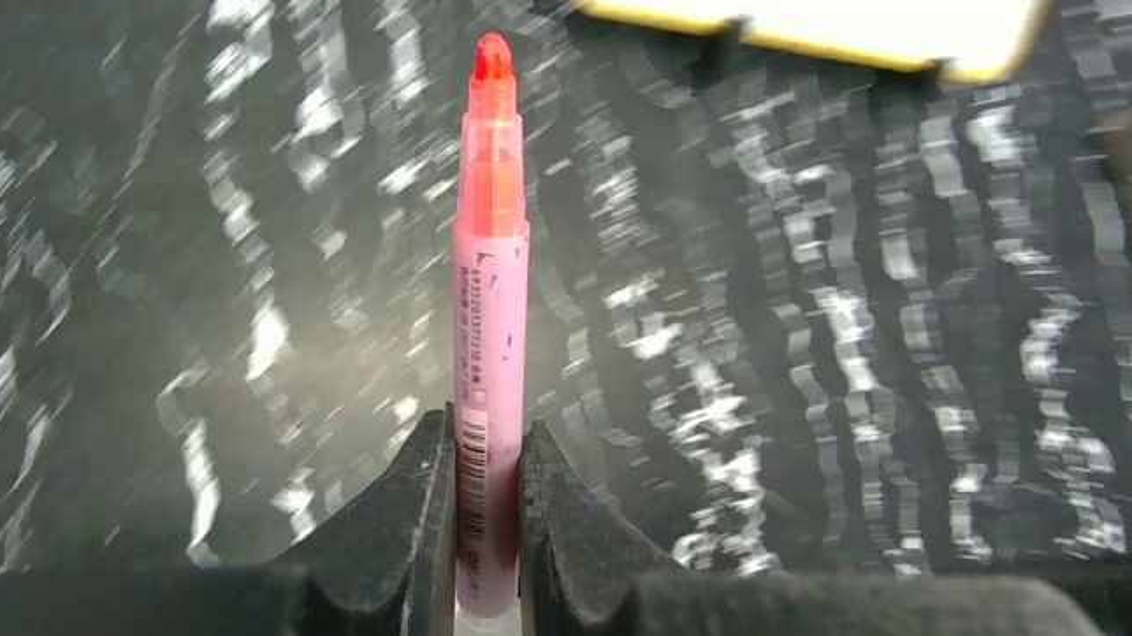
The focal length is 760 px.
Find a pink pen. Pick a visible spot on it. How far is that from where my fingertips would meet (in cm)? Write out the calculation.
Where the fingertips would meet: at (489, 426), depth ~ 14.9 cm
Pink pen: at (489, 231), depth ~ 10.4 cm
Ahead = object depth - fingertip depth = 10.4 - 14.9 = -4.5 cm
Right of the fingertips ~ 0.1 cm
Down from the fingertips ~ -3.2 cm
Straight-line distance = sqrt(ahead**2 + right**2 + down**2) = sqrt((-4.5)**2 + 0.1**2 + (-3.2)**2) = 5.5 cm
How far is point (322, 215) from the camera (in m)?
0.349
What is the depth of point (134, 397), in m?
0.312
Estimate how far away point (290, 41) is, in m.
0.356
